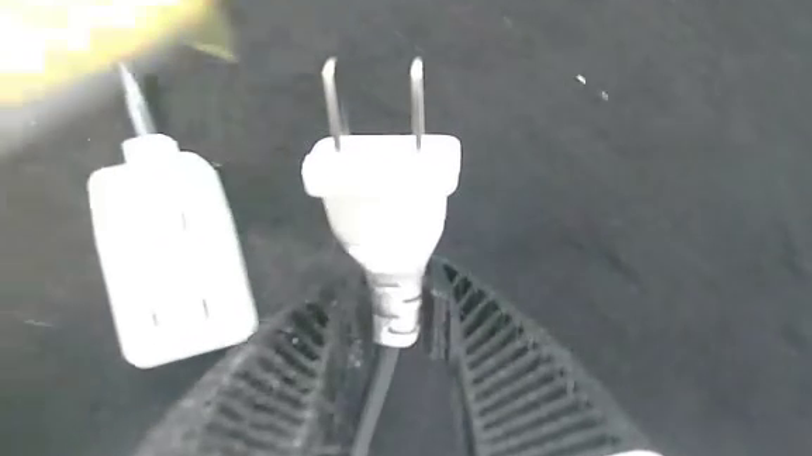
Let me check the distance from the white outlet socket at (170, 259) to the white two-prong plug at (382, 187). Use a full sentence.
=> The direct distance between the white outlet socket and the white two-prong plug works out to 3.2 inches.
What is the distance between the camera and the white outlet socket? Use a full sentence.
=> From the viewpoint of this photo, the white outlet socket is 6.2 inches away.
Can you estimate how long the white outlet socket is? Use a full sentence.
=> Taking its longest dimension, the white outlet socket measures about 2.3 inches.
